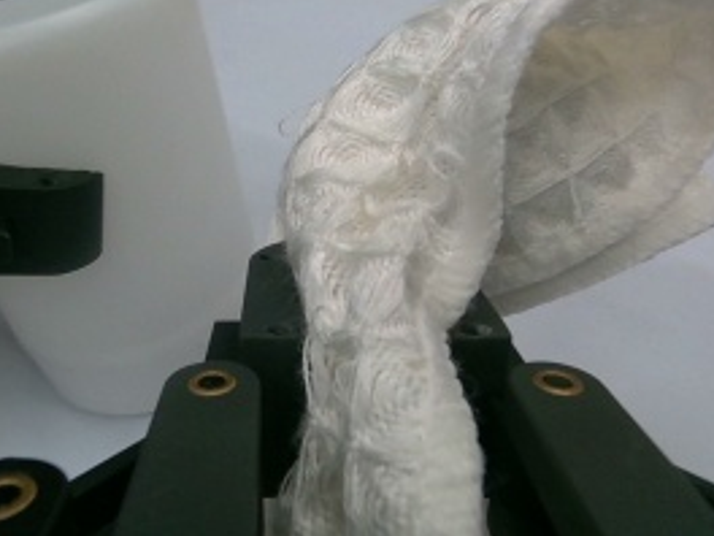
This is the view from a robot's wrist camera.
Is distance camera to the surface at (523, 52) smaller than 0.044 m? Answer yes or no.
No
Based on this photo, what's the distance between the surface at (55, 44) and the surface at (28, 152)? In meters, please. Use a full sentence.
Measured in 3D, the distance from the surface at (55, 44) to the surface at (28, 152) is 0.026 m.
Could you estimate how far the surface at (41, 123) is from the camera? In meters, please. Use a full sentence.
Seen from the camera, the surface at (41, 123) lies at a depth of 0.123 m.
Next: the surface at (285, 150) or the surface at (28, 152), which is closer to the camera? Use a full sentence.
When the surface at (285, 150) and the surface at (28, 152) are compared by distance to the camera, the closer is the surface at (28, 152).
